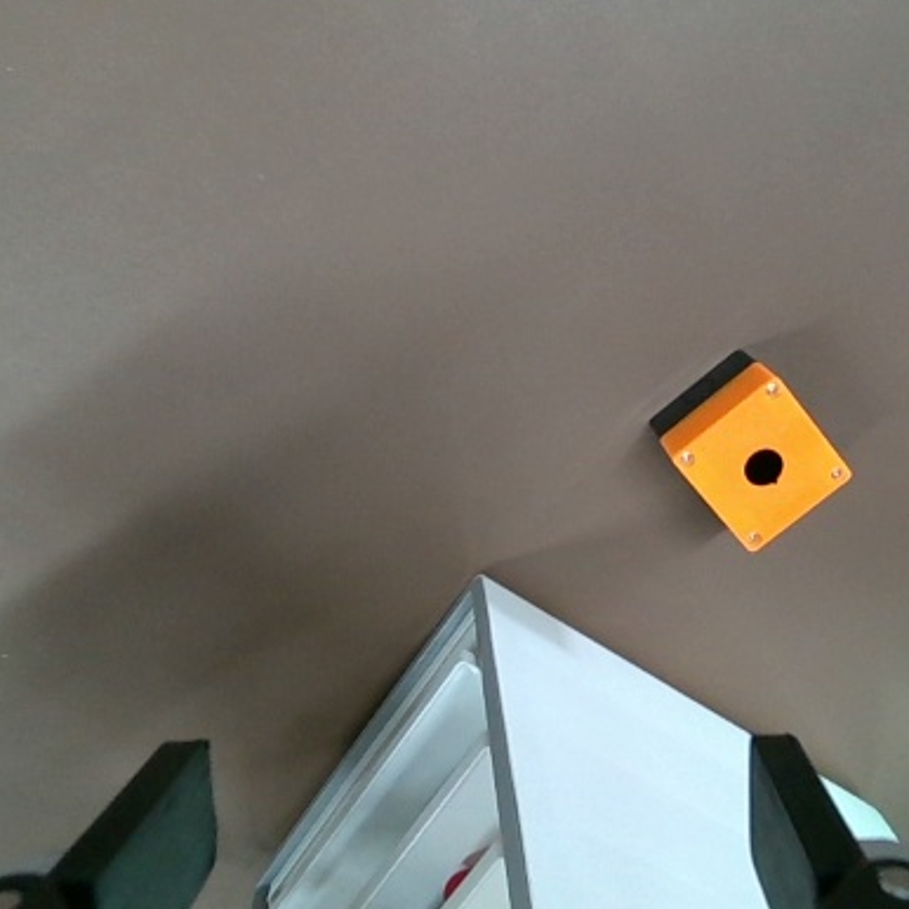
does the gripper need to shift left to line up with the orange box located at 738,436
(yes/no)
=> no
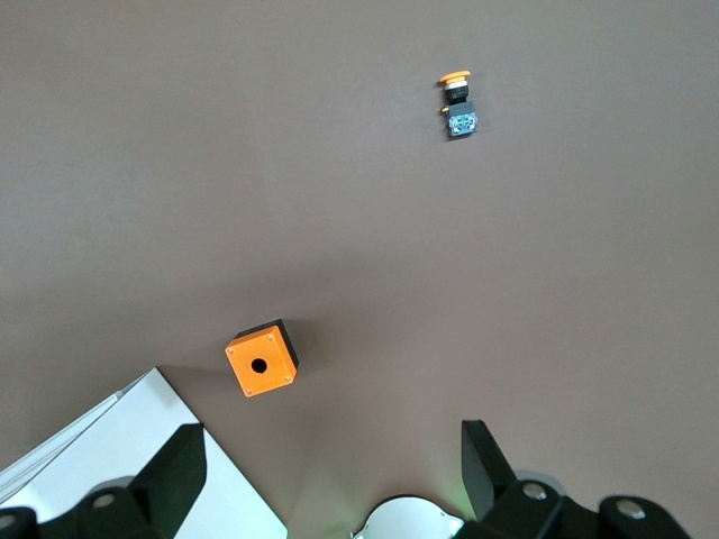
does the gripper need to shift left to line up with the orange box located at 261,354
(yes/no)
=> yes
